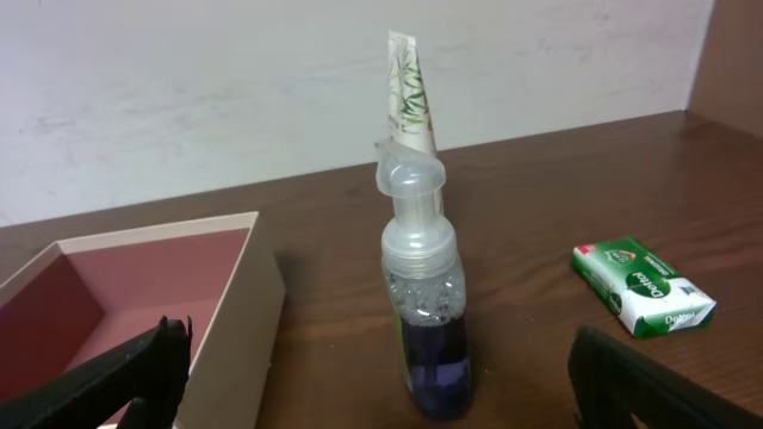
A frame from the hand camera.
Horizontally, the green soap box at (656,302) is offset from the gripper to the right.
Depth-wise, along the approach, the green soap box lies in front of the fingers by 15.2 cm.
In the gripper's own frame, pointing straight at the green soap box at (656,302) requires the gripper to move down.
